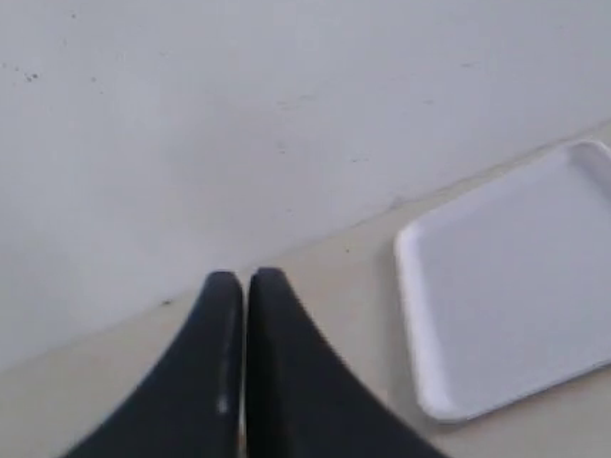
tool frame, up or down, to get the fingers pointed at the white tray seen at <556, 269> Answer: Down.
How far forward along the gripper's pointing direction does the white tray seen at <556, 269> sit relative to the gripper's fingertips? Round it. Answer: 13 in.
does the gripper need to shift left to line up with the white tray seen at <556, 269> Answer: No.
